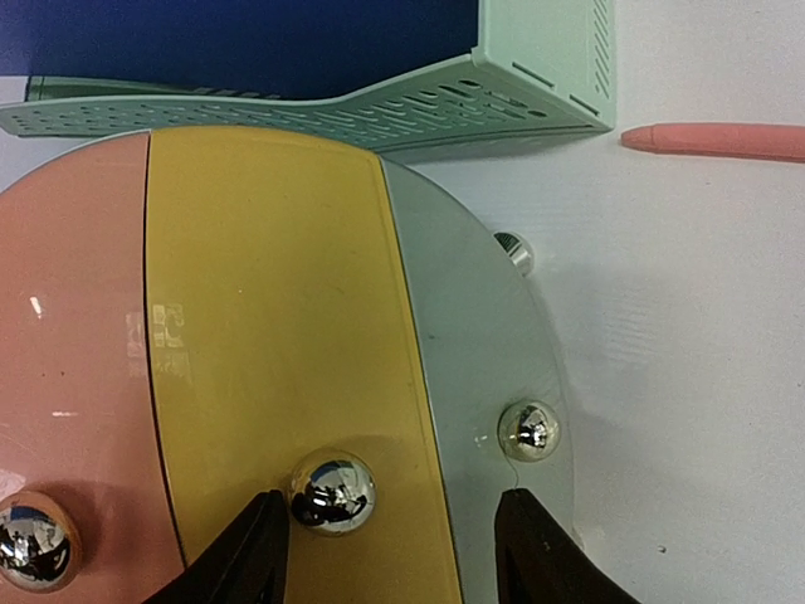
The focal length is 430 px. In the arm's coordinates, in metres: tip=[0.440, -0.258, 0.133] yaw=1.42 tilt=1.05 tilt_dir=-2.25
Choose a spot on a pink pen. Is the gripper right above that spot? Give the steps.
Pink pen: pixel (750, 141)
Going straight down, the gripper lands at: (631, 416)
Offset right in the picture ≈ 0.058 m
Offset up in the picture ≈ 0.109 m
Picture right, in the arm's axes = (cos(yaw), sin(yaw)) = (cos(1.42), sin(1.42)) = (0.150, 0.989)
Picture up, in the arm's axes = (-sin(yaw), cos(yaw)) = (-0.989, 0.150)
Move = offset right × picture right + offset up × picture up = 0.058 × (0.150, 0.989) + 0.109 × (-0.989, 0.150) = (-0.099, 0.074) m
Goal = tip + move = (0.440, -0.258) + (-0.099, 0.074) = (0.341, -0.184) m
Distance to move = √((-0.099)² + 0.074²) = 0.124 m
Lined up (within 0.02 m)? 0.124 ≥ 0.02, so no
